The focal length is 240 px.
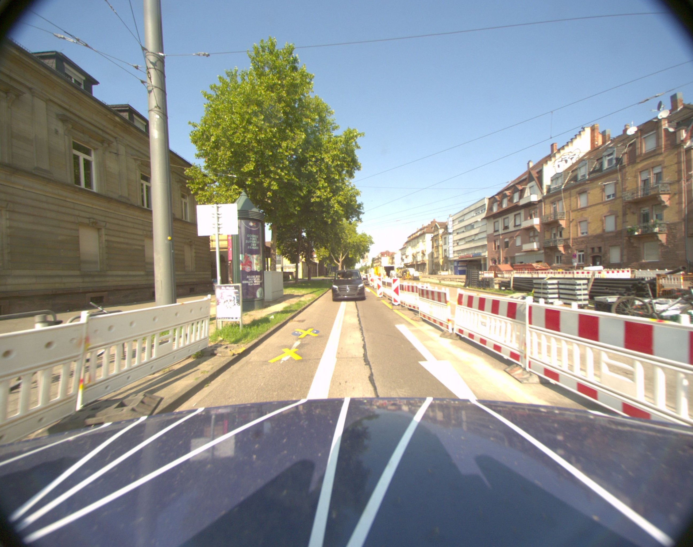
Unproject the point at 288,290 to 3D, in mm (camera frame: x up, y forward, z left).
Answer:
(-1281, 20989, 5077)

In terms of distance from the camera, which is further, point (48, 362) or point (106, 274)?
point (106, 274)

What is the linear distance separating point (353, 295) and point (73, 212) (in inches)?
519

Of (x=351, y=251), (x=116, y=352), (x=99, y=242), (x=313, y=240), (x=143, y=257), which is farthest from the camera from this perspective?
(x=351, y=251)

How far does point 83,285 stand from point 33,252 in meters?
2.21

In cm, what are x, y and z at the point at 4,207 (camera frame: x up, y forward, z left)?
(242, 857, 1210)

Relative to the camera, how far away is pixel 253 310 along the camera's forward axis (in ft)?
34.2

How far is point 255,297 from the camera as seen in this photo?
10.7 meters

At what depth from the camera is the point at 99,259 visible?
12.0 m

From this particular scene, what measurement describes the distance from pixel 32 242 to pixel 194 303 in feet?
20.1

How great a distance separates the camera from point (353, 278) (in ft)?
53.1

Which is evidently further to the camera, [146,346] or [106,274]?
[106,274]

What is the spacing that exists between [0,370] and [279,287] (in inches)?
526

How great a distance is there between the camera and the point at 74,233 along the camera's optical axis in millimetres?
10755

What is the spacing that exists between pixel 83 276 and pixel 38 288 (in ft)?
5.51

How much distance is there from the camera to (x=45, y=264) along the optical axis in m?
9.68

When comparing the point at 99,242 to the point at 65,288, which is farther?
the point at 99,242

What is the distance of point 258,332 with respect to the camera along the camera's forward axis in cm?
669

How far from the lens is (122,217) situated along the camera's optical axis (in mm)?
13041

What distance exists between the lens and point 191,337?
4.14m

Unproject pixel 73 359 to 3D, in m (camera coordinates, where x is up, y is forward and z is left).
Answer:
(-0.80, 2.34, 2.65)

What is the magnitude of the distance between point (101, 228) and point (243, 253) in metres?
7.90

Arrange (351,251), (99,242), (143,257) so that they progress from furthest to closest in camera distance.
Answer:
(351,251) → (143,257) → (99,242)
